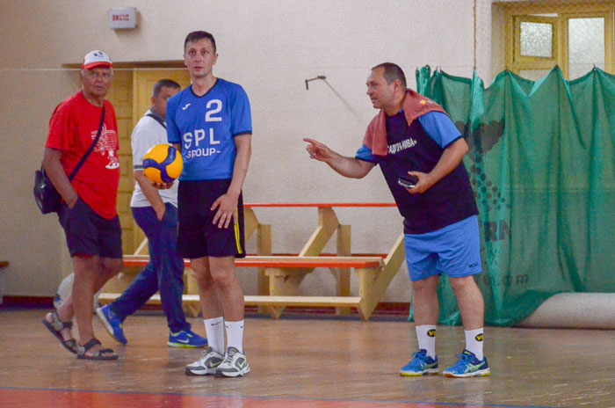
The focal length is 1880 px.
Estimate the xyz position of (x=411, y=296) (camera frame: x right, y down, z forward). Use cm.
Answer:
(101, 90, 1819)

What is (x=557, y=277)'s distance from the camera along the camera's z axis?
16.0 metres

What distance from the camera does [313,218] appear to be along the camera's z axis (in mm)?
20375

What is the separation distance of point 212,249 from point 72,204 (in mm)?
1729

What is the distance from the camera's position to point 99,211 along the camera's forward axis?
1165 cm

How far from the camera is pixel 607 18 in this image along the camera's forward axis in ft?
61.8

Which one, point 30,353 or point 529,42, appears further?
point 529,42

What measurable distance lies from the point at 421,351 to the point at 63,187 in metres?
2.46

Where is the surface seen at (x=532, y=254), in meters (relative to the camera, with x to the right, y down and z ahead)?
(1.93, 0.43, 16.08)

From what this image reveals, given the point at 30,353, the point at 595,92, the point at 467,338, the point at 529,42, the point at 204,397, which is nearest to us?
the point at 204,397

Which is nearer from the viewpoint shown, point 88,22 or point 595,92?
point 595,92

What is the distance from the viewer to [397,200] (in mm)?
10586

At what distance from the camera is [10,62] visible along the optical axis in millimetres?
21797

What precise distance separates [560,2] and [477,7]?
2.75ft

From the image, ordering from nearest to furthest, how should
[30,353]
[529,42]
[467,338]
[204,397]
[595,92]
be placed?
[204,397]
[467,338]
[30,353]
[595,92]
[529,42]

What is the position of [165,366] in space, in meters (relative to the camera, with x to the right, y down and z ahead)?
(-0.84, 0.96, 11.13)

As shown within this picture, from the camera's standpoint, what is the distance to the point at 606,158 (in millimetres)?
15953

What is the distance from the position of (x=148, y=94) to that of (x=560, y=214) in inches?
260

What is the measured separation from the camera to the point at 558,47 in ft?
62.3

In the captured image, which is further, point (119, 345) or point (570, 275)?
point (570, 275)

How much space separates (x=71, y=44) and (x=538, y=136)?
23.7 ft

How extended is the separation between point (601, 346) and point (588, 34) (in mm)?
6384

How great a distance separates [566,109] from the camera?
16.1m
